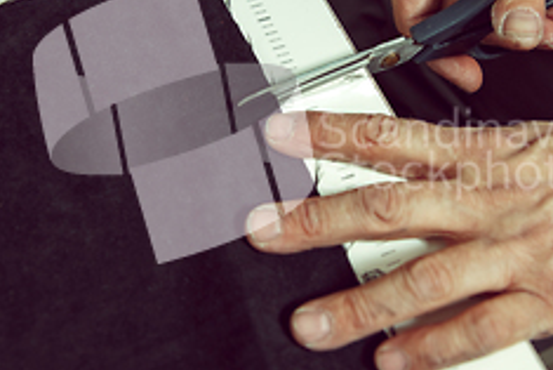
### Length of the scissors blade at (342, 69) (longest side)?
87 mm

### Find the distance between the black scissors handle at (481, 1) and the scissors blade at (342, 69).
71 mm

